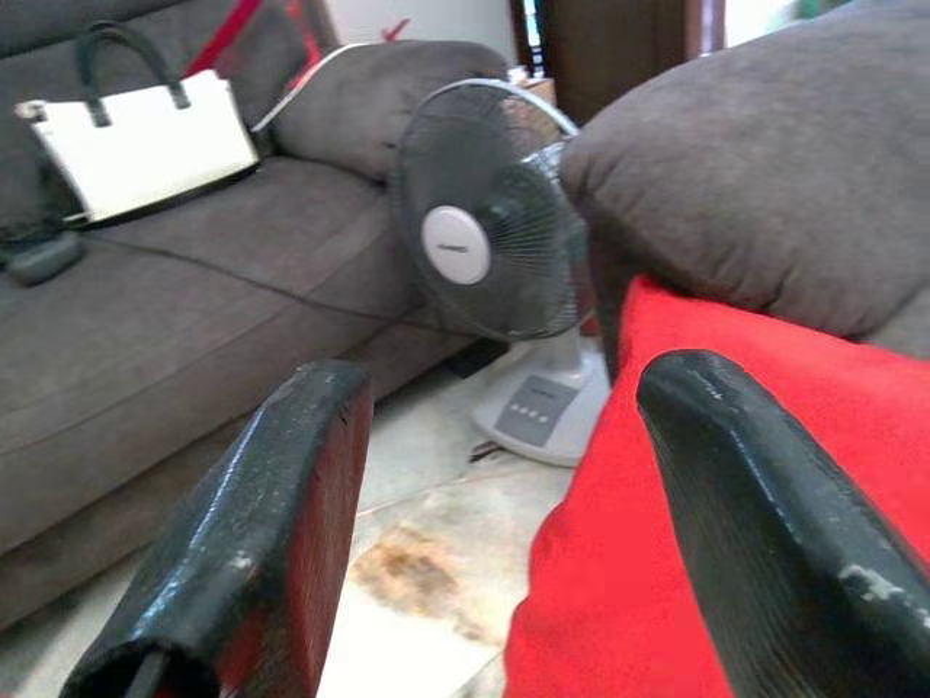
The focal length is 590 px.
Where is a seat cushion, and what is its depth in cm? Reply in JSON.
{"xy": [195, 304], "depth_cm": 77.9}
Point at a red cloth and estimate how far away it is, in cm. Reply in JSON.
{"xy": [608, 624], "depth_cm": 42.9}
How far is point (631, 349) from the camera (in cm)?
46.1
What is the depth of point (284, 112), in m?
1.122
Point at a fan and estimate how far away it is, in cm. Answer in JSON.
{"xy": [496, 236], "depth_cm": 69.3}
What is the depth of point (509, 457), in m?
0.966
